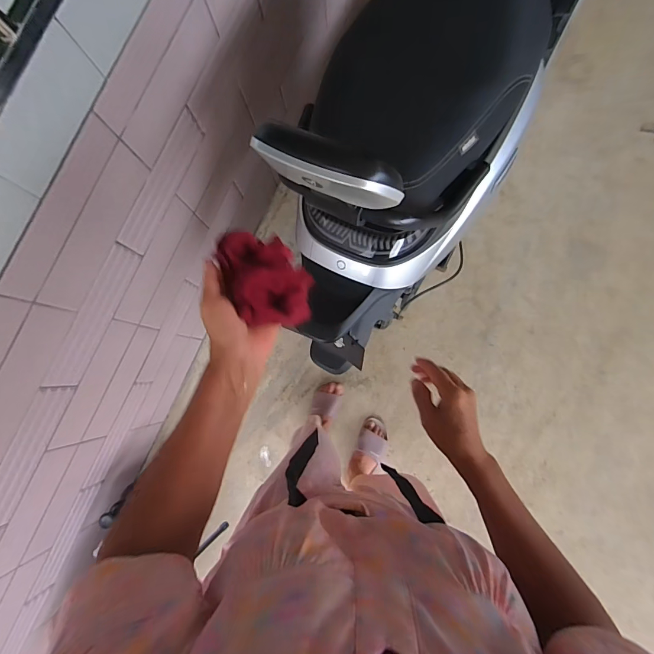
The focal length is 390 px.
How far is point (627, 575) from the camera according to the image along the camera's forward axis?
3.948 feet

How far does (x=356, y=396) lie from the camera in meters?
1.301

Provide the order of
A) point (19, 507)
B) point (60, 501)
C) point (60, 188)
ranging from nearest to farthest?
point (60, 188) < point (19, 507) < point (60, 501)

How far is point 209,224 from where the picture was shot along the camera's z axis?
1049 millimetres

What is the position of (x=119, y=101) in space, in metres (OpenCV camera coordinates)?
(-0.330, -0.358, 0.615)

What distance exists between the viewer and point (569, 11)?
1.081 meters

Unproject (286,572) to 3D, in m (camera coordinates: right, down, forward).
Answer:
(-0.030, 0.180, 0.285)

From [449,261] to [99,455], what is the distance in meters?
1.113

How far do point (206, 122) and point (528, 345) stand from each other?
1.156m

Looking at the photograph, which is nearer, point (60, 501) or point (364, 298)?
point (364, 298)

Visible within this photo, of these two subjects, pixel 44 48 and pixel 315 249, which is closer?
pixel 44 48

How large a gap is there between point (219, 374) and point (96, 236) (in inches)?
19.07

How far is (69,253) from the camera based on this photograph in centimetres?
64.9

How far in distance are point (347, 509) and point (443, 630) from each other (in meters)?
0.167

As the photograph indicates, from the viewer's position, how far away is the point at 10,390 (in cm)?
65.7

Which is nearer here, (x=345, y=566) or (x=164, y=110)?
(x=345, y=566)

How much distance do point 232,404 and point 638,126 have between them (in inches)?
67.14

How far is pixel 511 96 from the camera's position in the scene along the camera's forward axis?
0.652 metres

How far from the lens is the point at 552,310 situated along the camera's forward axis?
4.245 ft

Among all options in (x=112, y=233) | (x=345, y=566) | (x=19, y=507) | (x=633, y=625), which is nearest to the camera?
(x=345, y=566)

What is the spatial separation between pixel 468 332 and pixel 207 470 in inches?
43.61

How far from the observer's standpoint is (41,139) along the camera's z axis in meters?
0.521

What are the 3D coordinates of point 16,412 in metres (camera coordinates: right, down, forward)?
(-0.551, 0.152, 0.689)
